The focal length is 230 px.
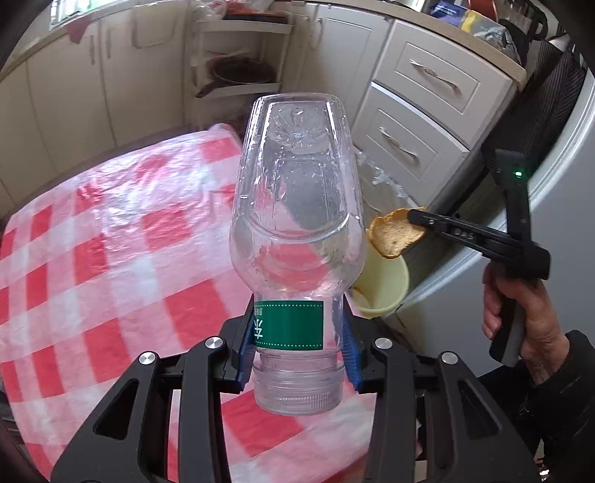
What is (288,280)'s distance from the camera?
0.296ft

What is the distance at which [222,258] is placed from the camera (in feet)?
0.753

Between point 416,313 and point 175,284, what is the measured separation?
56.0 centimetres

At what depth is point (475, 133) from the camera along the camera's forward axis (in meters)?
0.346

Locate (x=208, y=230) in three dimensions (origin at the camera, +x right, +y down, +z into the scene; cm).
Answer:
(-9.8, -1.2, 24.4)

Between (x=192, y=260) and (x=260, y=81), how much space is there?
872 millimetres

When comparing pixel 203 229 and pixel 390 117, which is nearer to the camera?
pixel 203 229

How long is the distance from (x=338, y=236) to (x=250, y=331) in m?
0.054

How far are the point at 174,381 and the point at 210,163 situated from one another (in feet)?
0.990

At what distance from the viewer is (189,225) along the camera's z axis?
243mm

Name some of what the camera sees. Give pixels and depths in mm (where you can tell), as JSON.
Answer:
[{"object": "pale yellow bin", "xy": [386, 286], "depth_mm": 548}, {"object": "clear plastic bottle", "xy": [297, 207]}]

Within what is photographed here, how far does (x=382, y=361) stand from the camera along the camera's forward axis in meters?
0.072

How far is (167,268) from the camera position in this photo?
20.9 cm

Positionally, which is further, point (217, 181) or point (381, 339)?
point (217, 181)

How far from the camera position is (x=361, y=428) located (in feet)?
0.485

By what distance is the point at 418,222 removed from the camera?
23.6 centimetres

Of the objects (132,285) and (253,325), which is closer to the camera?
(253,325)

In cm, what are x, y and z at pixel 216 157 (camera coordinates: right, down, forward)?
(-12.0, -12.6, 31.4)
